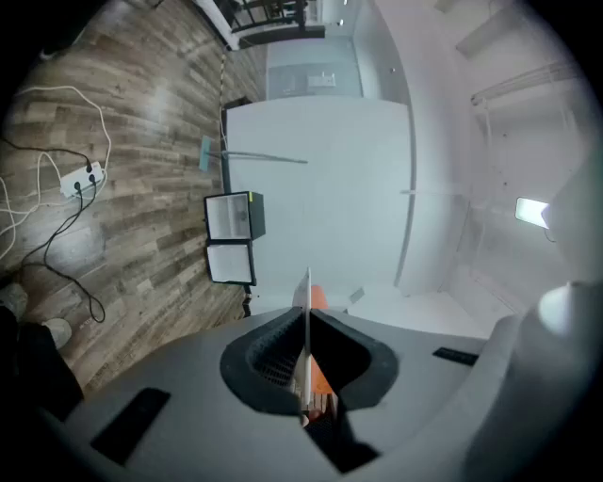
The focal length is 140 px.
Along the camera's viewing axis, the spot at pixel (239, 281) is 117.3 centimetres out.
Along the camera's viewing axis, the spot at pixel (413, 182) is 129.0 centimetres out.
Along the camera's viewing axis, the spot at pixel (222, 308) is 136.1 centimetres out.
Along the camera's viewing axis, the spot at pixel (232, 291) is 159.7 centimetres out.
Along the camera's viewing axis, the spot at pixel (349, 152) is 125.9 centimetres out.
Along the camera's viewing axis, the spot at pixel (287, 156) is 130.9 centimetres out.
